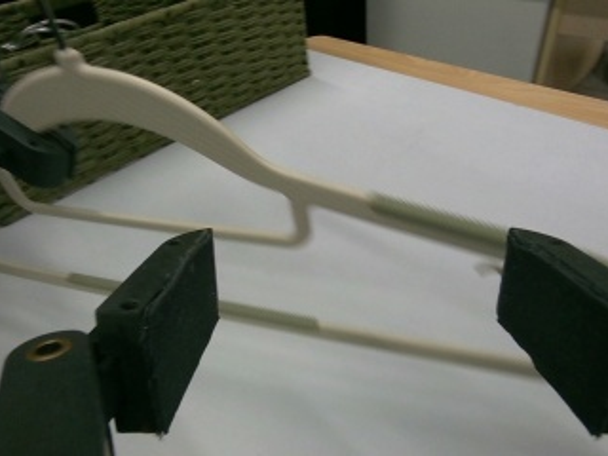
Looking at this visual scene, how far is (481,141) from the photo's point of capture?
36.3cm

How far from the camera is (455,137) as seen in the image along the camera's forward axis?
14.72 inches

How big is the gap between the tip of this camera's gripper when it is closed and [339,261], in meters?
0.171

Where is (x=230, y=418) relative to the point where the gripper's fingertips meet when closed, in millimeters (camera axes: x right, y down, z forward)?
(-51, 92, 101)

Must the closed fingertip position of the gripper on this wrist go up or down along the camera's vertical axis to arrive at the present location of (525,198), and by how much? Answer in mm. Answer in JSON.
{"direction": "up", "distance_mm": 29}

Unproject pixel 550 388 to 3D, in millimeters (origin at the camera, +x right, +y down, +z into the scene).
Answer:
(122, 80, 198)

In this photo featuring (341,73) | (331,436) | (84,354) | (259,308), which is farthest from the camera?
(341,73)

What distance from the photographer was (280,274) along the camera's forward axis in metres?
0.281

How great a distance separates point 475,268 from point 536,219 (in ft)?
0.232

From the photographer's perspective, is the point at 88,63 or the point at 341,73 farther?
the point at 341,73

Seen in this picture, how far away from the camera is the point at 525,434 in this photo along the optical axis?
0.609 feet

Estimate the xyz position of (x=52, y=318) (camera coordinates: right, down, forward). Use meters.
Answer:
(-0.168, 0.060, 0.282)

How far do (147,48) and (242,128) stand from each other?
0.114 meters

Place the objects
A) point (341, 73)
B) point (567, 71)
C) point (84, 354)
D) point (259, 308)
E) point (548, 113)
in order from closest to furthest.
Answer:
point (84, 354) → point (259, 308) → point (548, 113) → point (341, 73) → point (567, 71)

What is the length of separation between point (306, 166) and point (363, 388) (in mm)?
214

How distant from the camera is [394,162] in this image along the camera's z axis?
1.179 ft

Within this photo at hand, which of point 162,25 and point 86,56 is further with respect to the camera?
point 162,25

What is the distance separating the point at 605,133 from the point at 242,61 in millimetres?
358

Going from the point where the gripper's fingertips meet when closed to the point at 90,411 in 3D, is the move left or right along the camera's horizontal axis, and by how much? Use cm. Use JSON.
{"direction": "left", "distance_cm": 4.0}

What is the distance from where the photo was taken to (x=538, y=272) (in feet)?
0.273

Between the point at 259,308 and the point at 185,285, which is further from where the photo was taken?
the point at 259,308

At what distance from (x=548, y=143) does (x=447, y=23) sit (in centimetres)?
129.4

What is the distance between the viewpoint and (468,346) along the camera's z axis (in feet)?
0.729

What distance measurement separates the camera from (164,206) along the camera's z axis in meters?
0.358

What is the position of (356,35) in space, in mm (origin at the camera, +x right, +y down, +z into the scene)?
(187, -685, 1455)

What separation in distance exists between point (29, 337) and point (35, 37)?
0.435 metres

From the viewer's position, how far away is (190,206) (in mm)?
353
